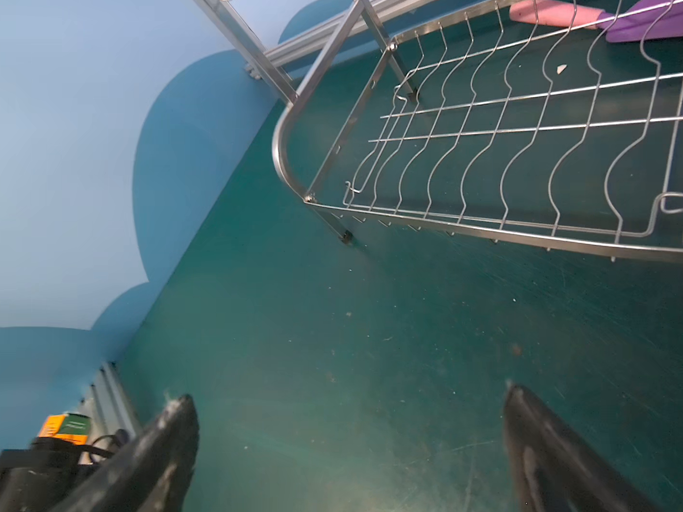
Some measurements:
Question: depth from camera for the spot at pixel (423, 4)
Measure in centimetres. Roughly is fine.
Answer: 44

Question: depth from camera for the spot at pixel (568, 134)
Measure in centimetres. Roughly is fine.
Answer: 29

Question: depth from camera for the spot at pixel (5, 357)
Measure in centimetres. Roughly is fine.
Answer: 58

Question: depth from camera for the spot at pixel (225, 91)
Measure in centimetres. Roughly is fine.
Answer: 74

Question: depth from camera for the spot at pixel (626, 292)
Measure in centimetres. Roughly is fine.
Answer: 22

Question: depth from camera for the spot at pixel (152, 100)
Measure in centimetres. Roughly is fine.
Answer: 65

